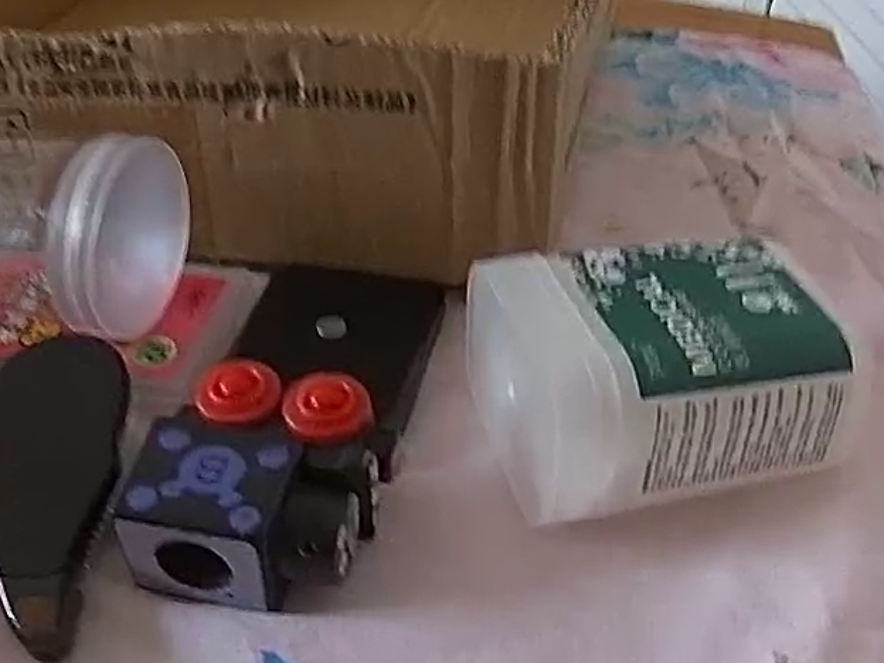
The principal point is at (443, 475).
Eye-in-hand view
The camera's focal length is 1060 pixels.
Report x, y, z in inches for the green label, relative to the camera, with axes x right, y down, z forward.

(2.4, -1.4, 9.1)

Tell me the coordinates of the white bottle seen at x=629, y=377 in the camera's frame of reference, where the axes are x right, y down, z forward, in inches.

(1.6, -0.8, 8.5)

